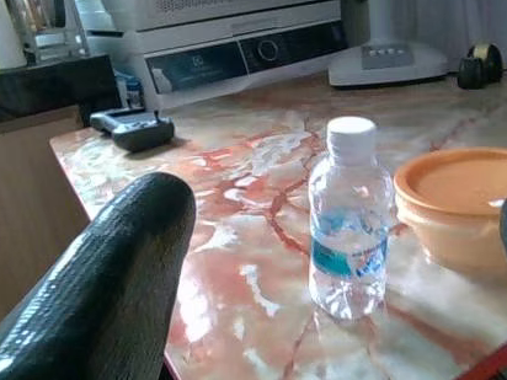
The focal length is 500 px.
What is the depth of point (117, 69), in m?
1.191
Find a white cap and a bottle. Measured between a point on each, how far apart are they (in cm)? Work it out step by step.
White cap: pixel (351, 133), depth: about 28.6 cm
Bottle: pixel (351, 188), depth: about 29.5 cm
Difference in the image plane: about 3.2 cm
Depth difference = 29.5 - 28.6 = 0.9 cm
Total distance = sqrt(difference in the image plane^2 + depth difference^2) = sqrt(3.2^2 + 0.9^2) = 3.3 cm
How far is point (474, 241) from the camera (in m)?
0.333
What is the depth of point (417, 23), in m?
1.203
